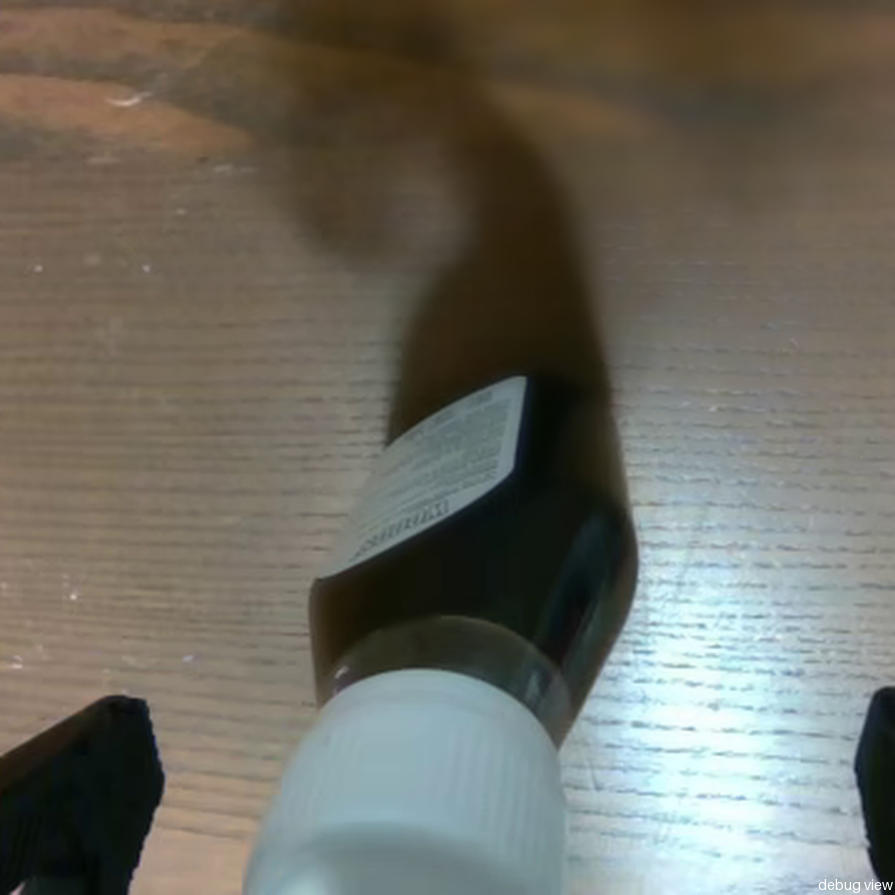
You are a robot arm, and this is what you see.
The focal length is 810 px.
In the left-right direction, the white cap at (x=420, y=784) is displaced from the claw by 0.5 cm left.
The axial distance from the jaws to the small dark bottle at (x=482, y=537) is 1.7 cm.
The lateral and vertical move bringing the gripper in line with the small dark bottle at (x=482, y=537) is 0.0 cm right and 1.7 cm up.
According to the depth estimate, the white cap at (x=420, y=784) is 7.0 cm from the camera.
